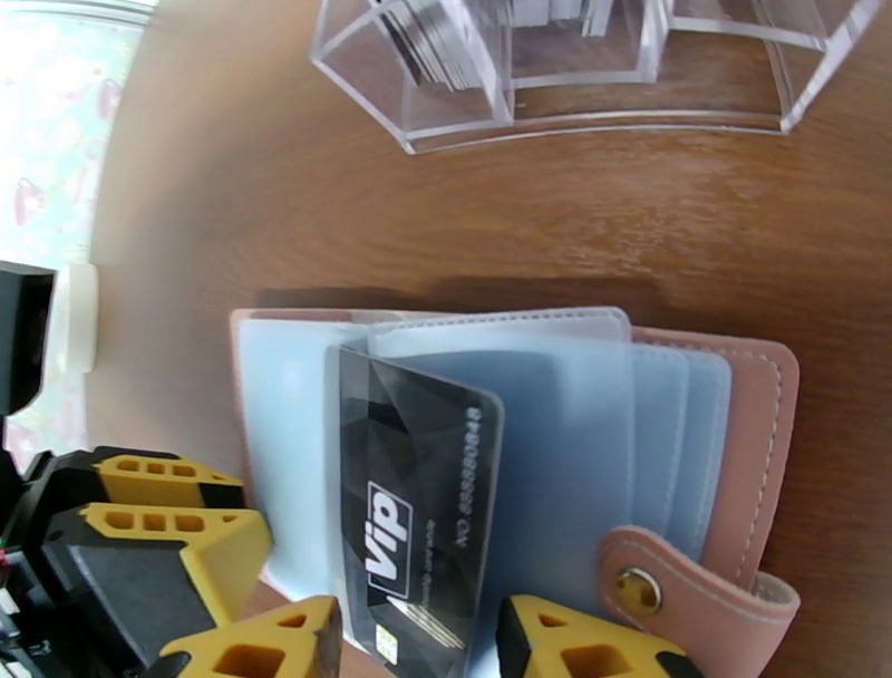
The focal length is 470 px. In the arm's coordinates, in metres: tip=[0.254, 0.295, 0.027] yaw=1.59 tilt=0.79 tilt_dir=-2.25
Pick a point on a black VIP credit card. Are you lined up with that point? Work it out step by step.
Black VIP credit card: pixel (418, 490)
Going straight down, the gripper lands at: (449, 603)
Offset right in the image ≈ -0.003 m
Offset up in the image ≈ 0.026 m
Image right, in the arm's axes = (cos(yaw), sin(yaw)) = (cos(1.59), sin(1.59)) = (-0.019, 1.000)
Image up, in the arm's axes = (-sin(yaw), cos(yaw)) = (-1.000, -0.019)
Move = offset right · image right + offset up · image up = -0.003 · (-0.019, 1.000) + 0.026 · (-1.000, -0.019) = (-0.026, -0.003) m
Target = tip + move = (0.254, 0.295) + (-0.026, -0.003) = (0.228, 0.292) m
Length of the move = √((-0.026)² + (-0.003)²) = 0.026 m
Lined up (within 0.02 m)? 0.026 ≥ 0.02, so no
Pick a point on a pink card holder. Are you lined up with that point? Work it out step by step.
Pink card holder: pixel (757, 447)
Going straight down, the gripper lands at: (449, 603)
Offset right in the image ≈ 0.058 m
Offset up in the image ≈ 0.035 m
Image right, in the arm's axes = (cos(yaw), sin(yaw)) = (cos(1.59), sin(1.59)) = (-0.019, 1.000)
Image up, in the arm's axes = (-sin(yaw), cos(yaw)) = (-1.000, -0.019)
Move = offset right · image right + offset up · image up = 0.058 · (-0.019, 1.000) + 0.035 · (-1.000, -0.019) = (-0.036, 0.057) m
Target = tip + move = (0.254, 0.295) + (-0.036, 0.057) = (0.218, 0.352) m
Length of the move = √((-0.036)² + 0.057²) = 0.067 m
Lined up (within 0.02 m)? 0.067 ≥ 0.02, so no
